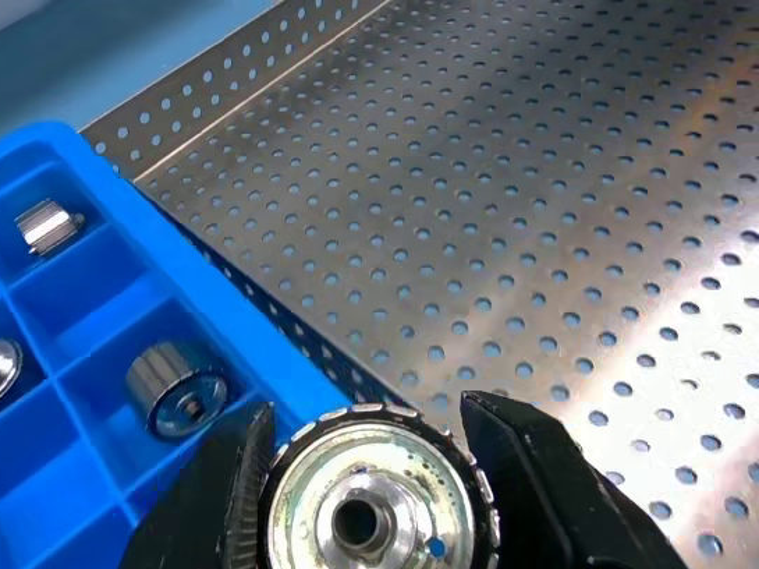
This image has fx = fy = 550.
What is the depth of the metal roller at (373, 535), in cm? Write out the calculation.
Actual span ≈ 3.4 cm
Endpoints: (261, 535), (496, 535)
Span in the image = 496 - 261 = 235 px
Depth = focal length × actual span / span in the image = 550 × 3.4 / 235 = 8.0 cm
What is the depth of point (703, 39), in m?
0.310
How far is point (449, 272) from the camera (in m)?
0.257
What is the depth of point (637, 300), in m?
0.226
